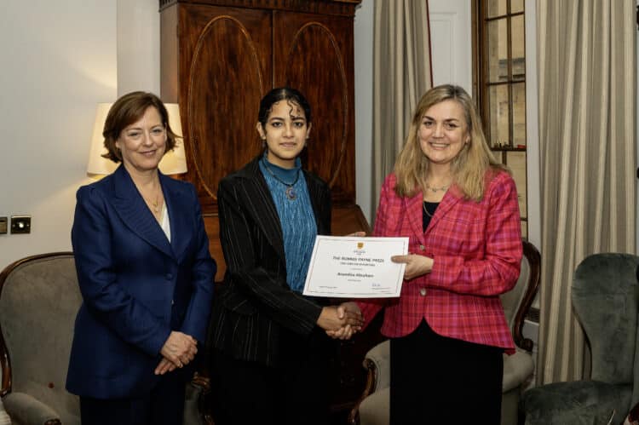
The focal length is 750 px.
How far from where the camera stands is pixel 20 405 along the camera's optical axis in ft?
8.66

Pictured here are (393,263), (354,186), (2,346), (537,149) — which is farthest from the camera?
(354,186)

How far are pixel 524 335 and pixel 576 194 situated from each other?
0.98 metres

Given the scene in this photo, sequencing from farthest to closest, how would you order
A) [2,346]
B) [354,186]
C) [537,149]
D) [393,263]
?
[354,186]
[537,149]
[2,346]
[393,263]

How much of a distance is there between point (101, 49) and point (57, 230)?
968 mm

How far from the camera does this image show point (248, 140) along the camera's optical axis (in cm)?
407

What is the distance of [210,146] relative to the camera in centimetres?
399

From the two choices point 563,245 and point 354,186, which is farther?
point 354,186

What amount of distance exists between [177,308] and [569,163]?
1.87m

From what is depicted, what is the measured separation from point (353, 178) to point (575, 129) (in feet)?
4.93

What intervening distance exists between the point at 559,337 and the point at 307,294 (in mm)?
1636

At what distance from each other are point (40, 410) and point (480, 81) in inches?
115

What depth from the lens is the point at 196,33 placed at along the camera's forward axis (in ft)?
12.8

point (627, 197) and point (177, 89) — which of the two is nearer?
point (627, 197)

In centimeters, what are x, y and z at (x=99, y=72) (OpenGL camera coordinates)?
(-115, 73, -392)

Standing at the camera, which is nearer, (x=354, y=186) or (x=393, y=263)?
(x=393, y=263)

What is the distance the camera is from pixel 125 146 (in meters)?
2.28

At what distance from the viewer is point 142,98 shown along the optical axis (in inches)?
90.3

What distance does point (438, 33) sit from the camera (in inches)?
172

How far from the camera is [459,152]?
2.22 m

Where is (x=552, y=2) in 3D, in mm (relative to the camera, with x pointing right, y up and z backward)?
(1034, 930, -3332)

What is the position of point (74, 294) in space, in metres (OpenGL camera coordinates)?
(-1.00, -0.33, -3.06)

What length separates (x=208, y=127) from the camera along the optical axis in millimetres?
3977
